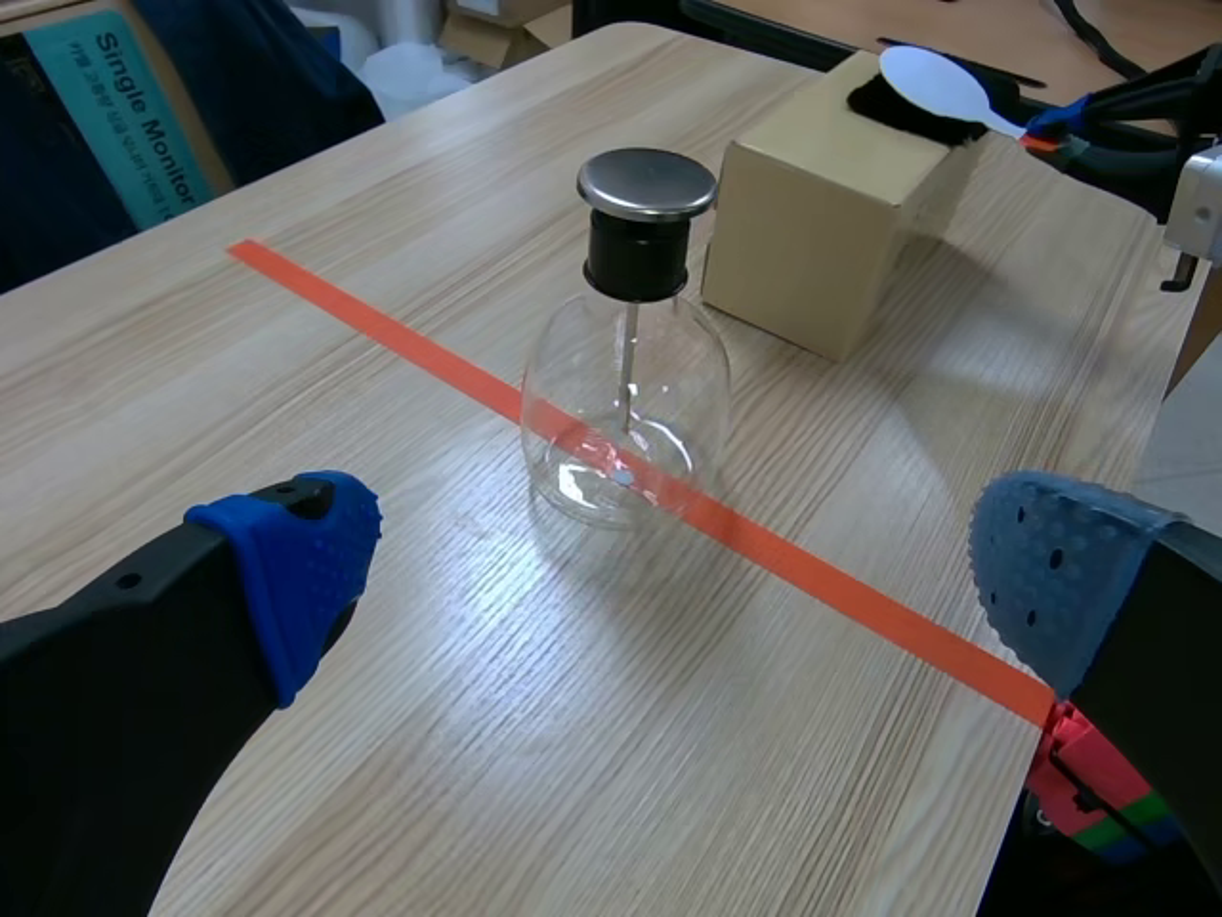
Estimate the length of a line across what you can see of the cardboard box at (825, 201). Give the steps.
Physical size ≈ 12.7 cm
Edge pixels: (741, 317), (882, 125)
Size in pixels = √((882 - 741)² + (317 - 125)²) = 238 px
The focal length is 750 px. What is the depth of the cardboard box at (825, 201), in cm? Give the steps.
Distance from the camera = focal length × physical size / size in pixels = 750 × 12.7 / 238 = 40.0 cm
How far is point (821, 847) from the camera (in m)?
0.26
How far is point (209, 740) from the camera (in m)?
0.08
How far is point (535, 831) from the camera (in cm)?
26.4
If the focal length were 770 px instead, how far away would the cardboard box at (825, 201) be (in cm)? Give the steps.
Distance from the camera = focal length × physical size / size in pixels = 770 × 12.7 / 238 = 41.1 cm
